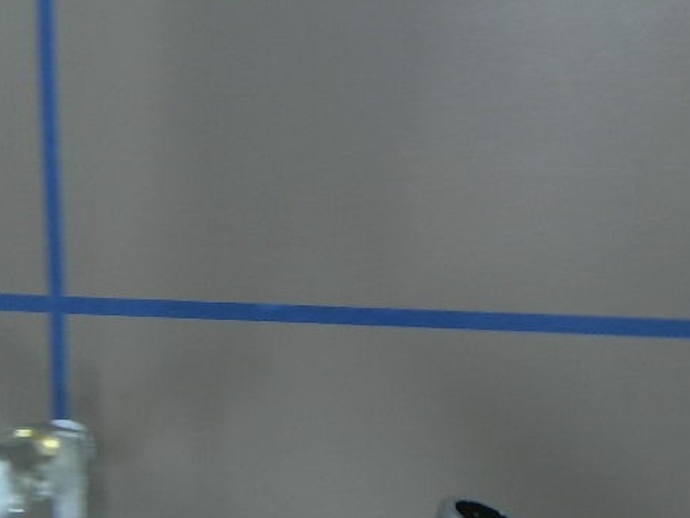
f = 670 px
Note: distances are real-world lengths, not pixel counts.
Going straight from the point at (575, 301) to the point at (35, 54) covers 33.1 cm.
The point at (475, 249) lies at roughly 35.5 cm from the camera.
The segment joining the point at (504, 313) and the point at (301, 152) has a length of 14.0 cm.
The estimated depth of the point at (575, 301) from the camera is 34.6 cm.
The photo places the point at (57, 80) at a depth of 39.4 cm.
